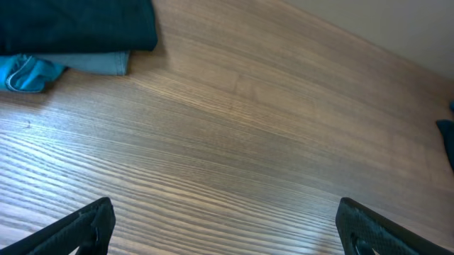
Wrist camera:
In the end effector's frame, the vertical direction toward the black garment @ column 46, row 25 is up.
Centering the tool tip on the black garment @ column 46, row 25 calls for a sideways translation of 20.6 cm to the left.
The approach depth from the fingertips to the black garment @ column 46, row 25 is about 21.3 cm.
